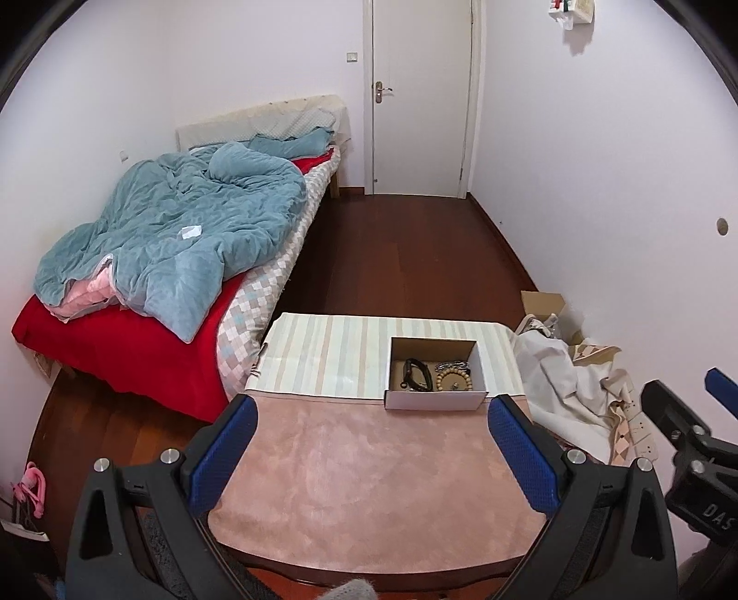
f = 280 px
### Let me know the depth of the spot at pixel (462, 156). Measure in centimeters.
Its depth is about 213.7 cm.

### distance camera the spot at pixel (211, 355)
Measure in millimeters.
Looks like 575 mm.

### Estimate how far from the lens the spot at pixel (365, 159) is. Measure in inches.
It's 86.6 in away.

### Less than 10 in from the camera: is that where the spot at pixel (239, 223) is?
Nope

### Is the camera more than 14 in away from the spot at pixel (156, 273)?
Yep

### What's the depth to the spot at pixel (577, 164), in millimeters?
Roughly 859 mm.

